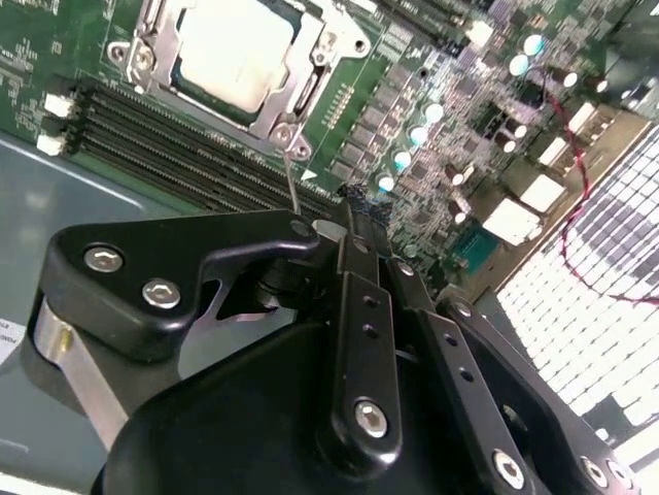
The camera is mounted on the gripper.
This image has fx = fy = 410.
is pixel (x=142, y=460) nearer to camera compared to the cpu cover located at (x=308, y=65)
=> Yes.
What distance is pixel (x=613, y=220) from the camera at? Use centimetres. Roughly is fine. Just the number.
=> 16
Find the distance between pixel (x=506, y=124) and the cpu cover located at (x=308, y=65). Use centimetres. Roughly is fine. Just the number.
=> 10
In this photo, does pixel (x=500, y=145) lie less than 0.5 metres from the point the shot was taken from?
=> Yes.
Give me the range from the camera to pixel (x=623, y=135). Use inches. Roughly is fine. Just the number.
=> 7
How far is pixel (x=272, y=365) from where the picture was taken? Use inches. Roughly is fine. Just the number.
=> 3
